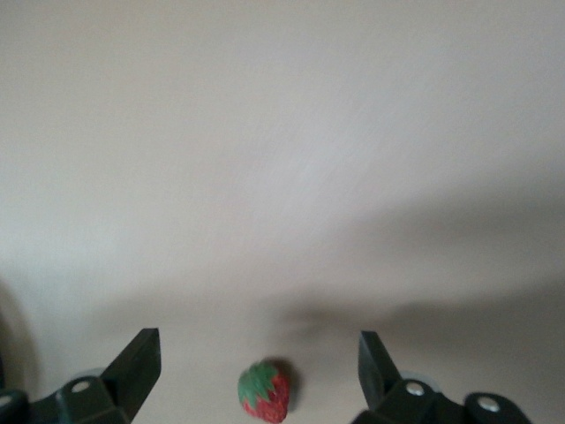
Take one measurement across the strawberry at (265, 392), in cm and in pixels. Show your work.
Real span ≈ 3.3 cm
Edges: (238, 392), (289, 392)
Span in pixels = 289 - 238 = 51 px
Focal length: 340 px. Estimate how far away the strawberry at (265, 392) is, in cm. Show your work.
Depth = focal length × real span / span in pixels = 340 × 3.3 / 51 = 22.0 cm
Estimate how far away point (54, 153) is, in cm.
29.2
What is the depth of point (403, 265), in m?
0.20
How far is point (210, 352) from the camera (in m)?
0.25
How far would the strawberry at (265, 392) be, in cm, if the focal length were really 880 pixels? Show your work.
Depth = focal length × real span / span in pixels = 880 × 3.3 / 51 = 56.9 cm
